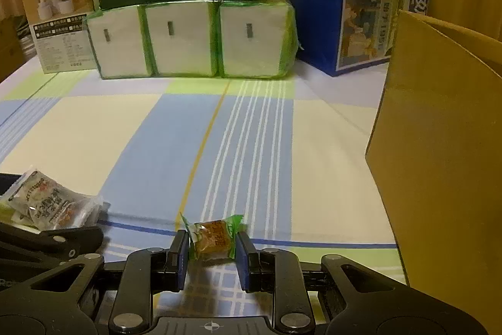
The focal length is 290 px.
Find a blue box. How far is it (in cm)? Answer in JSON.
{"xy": [346, 0], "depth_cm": 26.5}
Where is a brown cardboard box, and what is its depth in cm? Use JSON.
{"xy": [441, 142], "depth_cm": 11.2}
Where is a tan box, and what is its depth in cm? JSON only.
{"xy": [59, 16], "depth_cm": 33.6}
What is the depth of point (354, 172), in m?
0.21
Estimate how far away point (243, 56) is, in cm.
31.4
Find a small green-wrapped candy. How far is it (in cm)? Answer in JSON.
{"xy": [212, 236], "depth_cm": 15.1}
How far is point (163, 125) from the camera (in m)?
0.28
